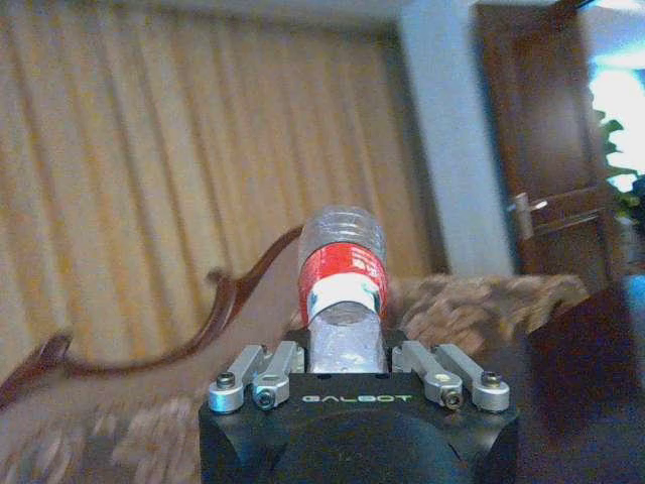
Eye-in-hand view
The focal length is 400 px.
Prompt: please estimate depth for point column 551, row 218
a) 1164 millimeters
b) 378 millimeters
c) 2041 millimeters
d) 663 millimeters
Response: c) 2041 millimeters

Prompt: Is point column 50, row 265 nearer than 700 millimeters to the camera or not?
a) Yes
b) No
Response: b) No

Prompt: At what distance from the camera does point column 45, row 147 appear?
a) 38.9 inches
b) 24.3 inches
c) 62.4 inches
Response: c) 62.4 inches

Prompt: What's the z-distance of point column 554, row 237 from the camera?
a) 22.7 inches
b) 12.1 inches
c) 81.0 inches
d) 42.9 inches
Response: c) 81.0 inches

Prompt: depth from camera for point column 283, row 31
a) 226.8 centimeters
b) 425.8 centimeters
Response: a) 226.8 centimeters

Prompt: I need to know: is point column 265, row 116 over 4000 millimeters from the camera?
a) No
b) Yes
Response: a) No

